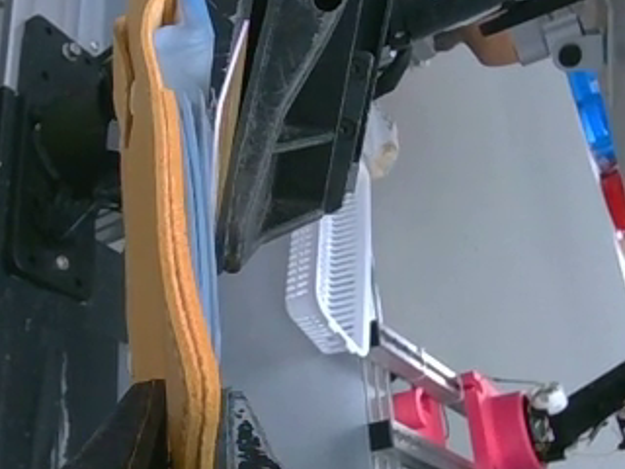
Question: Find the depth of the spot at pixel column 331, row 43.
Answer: 9.5 inches

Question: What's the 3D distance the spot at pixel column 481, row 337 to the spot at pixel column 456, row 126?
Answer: 29.8 inches

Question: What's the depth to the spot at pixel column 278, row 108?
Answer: 8.0 inches

